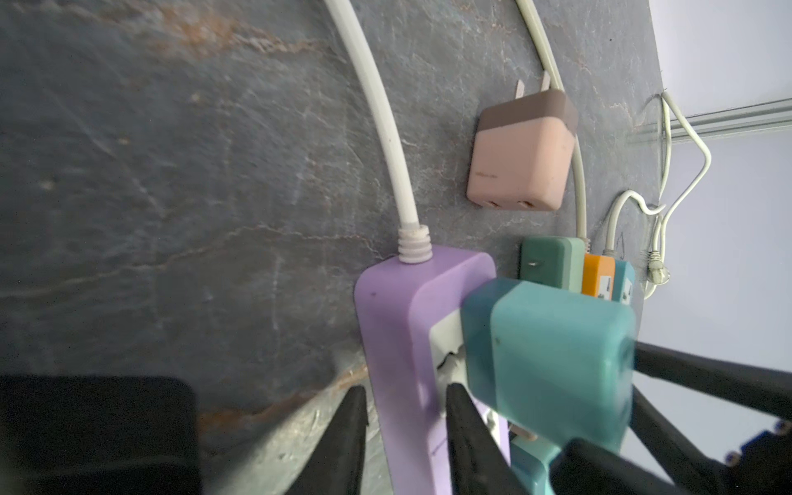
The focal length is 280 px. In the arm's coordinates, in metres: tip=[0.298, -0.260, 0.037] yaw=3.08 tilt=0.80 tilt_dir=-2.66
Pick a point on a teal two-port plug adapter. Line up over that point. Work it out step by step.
Teal two-port plug adapter: at (553, 356)
Where the gripper would land: (398, 404)
Gap right in the picture ≈ 0.021 m
Gap up in the picture ≈ 0.023 m
Picture right, in the arm's axes = (cos(yaw), sin(yaw)) = (cos(3.08), sin(3.08)) = (-0.998, 0.062)
Picture up, in the arm's axes = (-sin(yaw), cos(yaw)) = (-0.062, -0.998)
Move = gap right × picture right + gap up × picture up = 0.021 × (-0.998, 0.062) + 0.023 × (-0.062, -0.998) = (-0.022, -0.022) m
Goal = tip + move = (0.298, -0.260) + (-0.022, -0.022) = (0.276, -0.282) m
Length of the move = √((-0.022)² + (-0.022)²) = 0.031 m
Lined up to begin with (within 0.02 m)? 0.031 ≥ 0.02, so no
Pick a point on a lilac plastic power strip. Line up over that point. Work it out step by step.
Lilac plastic power strip: at (386, 326)
Where the gripper would land: (398, 404)
Gap right in the picture ≈ -0.001 m
Gap up in the picture ≈ 0.024 m
Picture right, in the arm's axes = (cos(yaw), sin(yaw)) = (cos(3.08), sin(3.08)) = (-0.998, 0.062)
Picture up, in the arm's axes = (-sin(yaw), cos(yaw)) = (-0.062, -0.998)
Move = gap right × picture right + gap up × picture up = -0.001 × (-0.998, 0.062) + 0.024 × (-0.062, -0.998) = (0.000, -0.024) m
Goal = tip + move = (0.298, -0.260) + (0.000, -0.024) = (0.298, -0.284) m
Length of the move = √(0.000² + (-0.024)²) = 0.024 m
Lined up to begin with (within 0.02 m)? 0.024 ≥ 0.02, so no
